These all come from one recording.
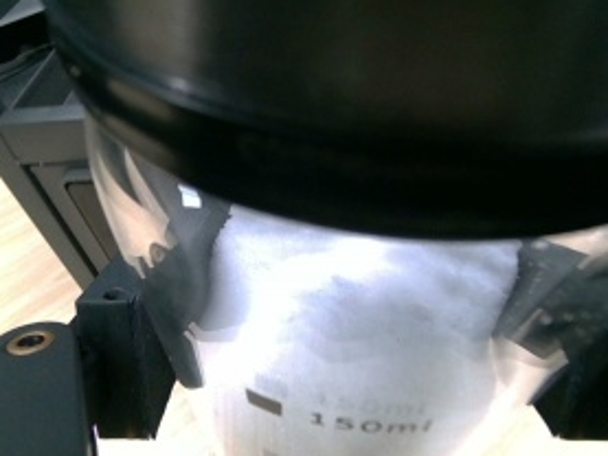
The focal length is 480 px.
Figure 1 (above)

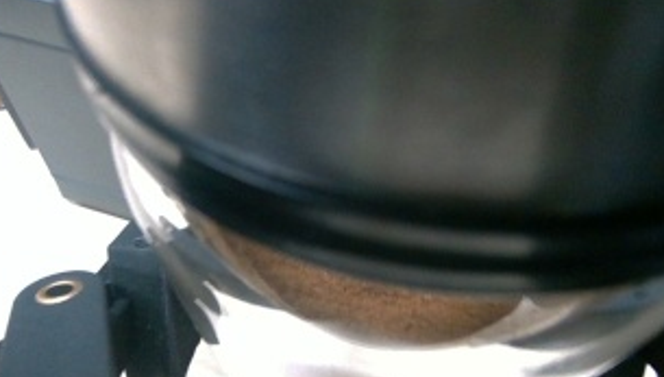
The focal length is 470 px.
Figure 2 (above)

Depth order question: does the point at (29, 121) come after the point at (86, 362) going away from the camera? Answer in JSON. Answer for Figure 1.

{"result": true}

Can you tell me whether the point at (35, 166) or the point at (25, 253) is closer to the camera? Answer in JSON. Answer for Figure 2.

{"result": "point at (25, 253)"}

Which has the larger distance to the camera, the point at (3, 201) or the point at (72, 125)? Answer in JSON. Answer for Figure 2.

{"result": "point at (3, 201)"}

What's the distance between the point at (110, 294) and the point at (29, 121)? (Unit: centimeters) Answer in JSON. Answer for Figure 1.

{"result_cm": 13.1}

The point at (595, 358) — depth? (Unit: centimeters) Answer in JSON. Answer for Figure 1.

{"result_cm": 7.7}

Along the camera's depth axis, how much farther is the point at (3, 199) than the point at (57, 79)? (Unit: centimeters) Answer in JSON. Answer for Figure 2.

{"result_cm": 11.6}

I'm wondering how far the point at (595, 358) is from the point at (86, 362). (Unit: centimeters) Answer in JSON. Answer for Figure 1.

{"result_cm": 8.1}

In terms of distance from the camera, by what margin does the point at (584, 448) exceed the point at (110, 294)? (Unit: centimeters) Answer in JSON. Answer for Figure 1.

{"result_cm": 15.3}

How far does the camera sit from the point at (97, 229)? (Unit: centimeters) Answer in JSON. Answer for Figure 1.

{"result_cm": 21.7}

